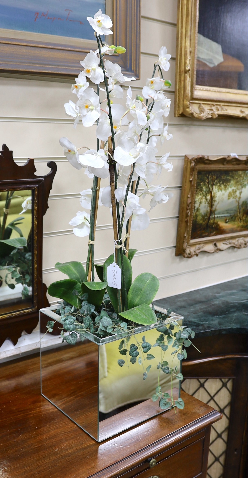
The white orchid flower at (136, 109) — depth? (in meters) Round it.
About 1.30 meters.

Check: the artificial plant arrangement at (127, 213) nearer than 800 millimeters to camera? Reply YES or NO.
NO.

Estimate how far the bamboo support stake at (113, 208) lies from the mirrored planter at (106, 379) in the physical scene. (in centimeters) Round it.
About 42 centimeters.

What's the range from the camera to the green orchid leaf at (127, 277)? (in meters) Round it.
About 1.48 meters.

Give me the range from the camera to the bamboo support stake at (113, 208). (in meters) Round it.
About 1.37 meters.

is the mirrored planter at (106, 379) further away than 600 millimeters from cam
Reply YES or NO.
YES.

